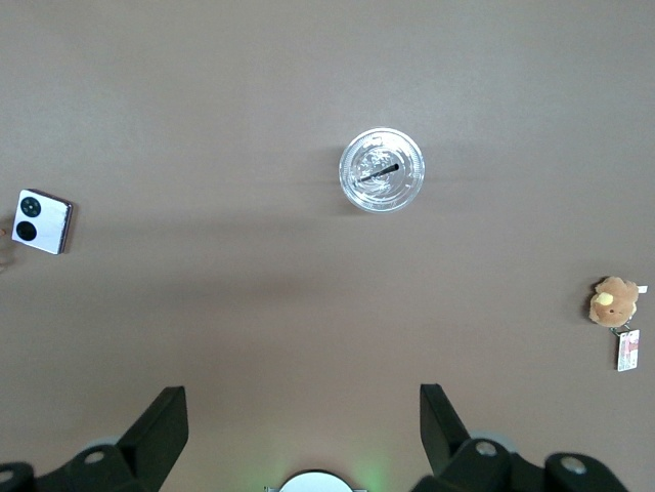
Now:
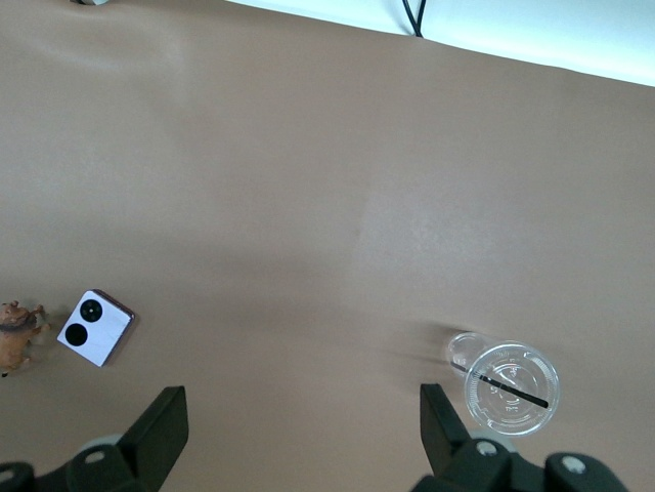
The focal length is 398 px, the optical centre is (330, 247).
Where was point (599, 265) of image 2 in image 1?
[480, 53]
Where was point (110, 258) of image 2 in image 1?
[31, 157]
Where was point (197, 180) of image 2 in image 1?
[83, 62]
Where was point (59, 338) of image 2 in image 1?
[14, 237]
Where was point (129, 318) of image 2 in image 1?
[66, 207]
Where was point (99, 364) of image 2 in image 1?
[55, 252]
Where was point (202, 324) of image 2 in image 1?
[131, 197]
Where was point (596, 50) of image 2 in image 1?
out of view
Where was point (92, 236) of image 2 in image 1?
[8, 140]
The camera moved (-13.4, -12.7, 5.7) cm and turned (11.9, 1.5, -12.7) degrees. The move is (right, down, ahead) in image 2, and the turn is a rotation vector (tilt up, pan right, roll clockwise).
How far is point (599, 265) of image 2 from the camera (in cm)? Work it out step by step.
In image 1: (480, 53)
Lens distortion: small
With the camera's turn undone = (480, 53) rotated by (-11.9, -1.5, 12.7) degrees = (486, 181)
Parallax in x = 486 − 599 = -113 px
Pixels from centre = 486 − 330 = 156 px
Depth = (focal length × move right − pixels from centre × move ahead) ÷ parallax = (398 × (-13.4) − 156 × 5.7) ÷ (-113) = (-5333.2 − 889.2) ÷ (-113) = -6222.4 ÷ (-113) = 55.1 cm
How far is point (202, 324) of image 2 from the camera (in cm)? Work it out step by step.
In image 1: (131, 197)
Lens distortion: small
With the camera's turn undone = (131, 197) rotated by (-11.9, -1.5, 12.7) degrees = (128, 236)
Parallax in y = 236 − 324 = -88 px
Pixels from centre = 236 − 247 = -11 px
Depth = (focal length × move down − pixels from centre × move ahead) ÷ parallax = (398 × (-12.7) − (-11) × 5.7) ÷ (-88) = (-5054.6 − (-62.7)) ÷ (-88) = -4991.9 ÷ (-88) = 56.7 cm
